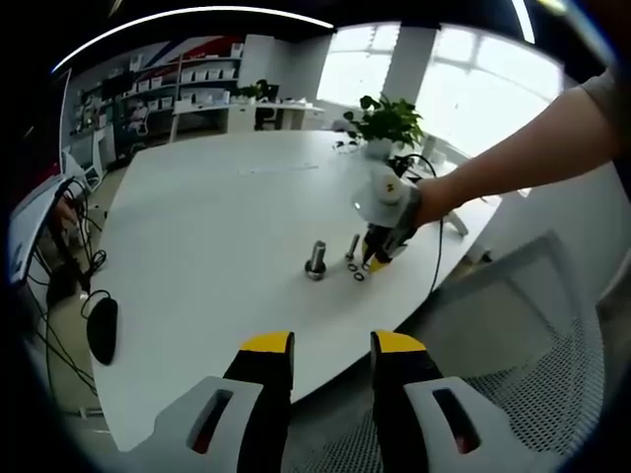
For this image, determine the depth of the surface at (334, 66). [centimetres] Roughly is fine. 319
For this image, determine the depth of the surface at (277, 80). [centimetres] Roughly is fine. 415
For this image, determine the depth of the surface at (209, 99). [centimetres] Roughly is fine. 230
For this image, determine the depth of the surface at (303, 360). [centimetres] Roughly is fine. 24
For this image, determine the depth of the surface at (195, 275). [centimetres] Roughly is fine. 29
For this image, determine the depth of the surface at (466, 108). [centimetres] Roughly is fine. 183
